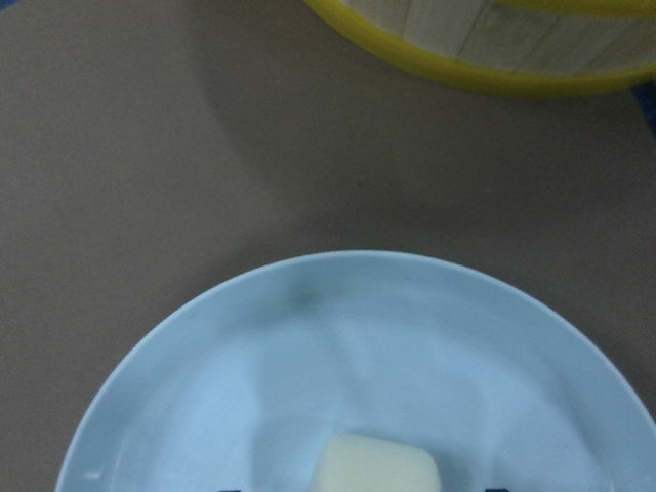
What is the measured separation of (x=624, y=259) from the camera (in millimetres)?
155

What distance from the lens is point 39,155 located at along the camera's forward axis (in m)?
0.165

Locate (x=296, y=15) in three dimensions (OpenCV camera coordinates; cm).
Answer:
(-1.1, -8.0, 16.4)

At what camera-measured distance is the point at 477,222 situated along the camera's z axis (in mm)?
158

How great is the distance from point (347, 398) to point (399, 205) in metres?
0.066

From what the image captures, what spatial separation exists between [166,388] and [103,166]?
7.9 cm

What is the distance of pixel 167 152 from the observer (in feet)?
0.537

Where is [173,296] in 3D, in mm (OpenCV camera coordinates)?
(-52, 16, 162)

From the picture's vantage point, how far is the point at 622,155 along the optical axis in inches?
6.18

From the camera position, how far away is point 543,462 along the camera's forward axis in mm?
151

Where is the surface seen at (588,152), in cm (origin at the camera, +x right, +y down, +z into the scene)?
(8.6, -3.2, 15.7)

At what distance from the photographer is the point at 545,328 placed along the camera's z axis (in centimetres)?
14.1

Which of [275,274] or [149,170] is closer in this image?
[275,274]

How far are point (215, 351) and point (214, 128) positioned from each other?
0.245 feet

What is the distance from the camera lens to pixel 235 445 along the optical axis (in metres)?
0.155

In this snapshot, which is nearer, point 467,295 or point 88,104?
point 467,295

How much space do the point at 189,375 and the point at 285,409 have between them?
0.033 m

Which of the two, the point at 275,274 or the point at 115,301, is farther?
the point at 115,301

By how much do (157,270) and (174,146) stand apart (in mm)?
43

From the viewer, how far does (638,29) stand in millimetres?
116

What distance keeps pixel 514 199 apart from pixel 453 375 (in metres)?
0.061
